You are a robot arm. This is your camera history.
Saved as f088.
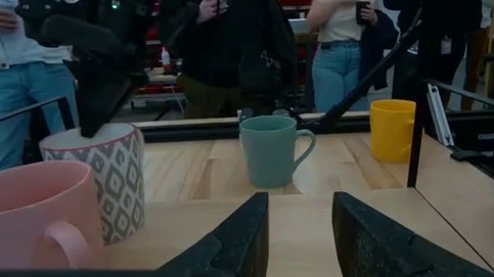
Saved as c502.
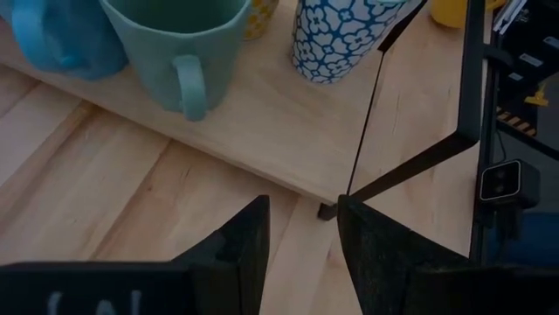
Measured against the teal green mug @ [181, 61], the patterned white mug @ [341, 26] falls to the right in the image.
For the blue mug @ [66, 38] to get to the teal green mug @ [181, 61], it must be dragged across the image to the right.
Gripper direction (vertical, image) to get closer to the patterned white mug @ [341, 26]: up.
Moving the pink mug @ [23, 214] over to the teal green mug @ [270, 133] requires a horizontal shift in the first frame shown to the right.
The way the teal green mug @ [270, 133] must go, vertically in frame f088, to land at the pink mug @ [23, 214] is down.
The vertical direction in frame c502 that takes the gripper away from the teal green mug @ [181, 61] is down.
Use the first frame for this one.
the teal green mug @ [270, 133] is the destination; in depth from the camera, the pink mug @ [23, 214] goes farther
